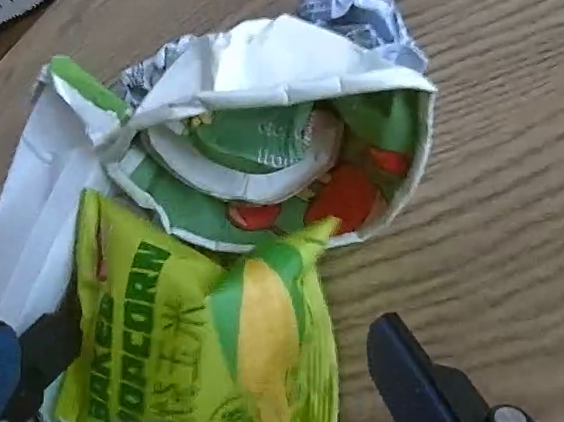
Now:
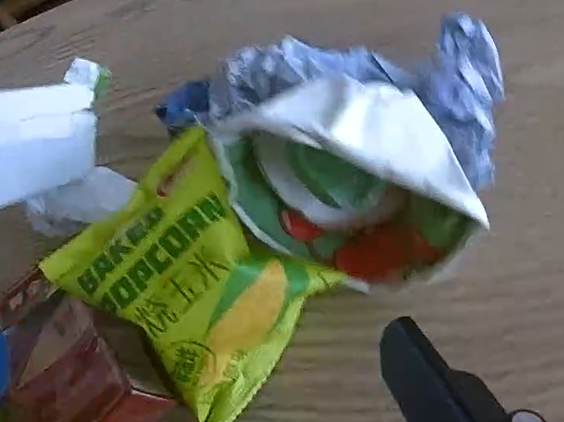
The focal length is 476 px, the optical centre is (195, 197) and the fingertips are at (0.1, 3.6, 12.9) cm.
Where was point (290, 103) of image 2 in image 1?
[163, 85]
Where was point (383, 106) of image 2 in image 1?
[260, 41]
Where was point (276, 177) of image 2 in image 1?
[196, 176]
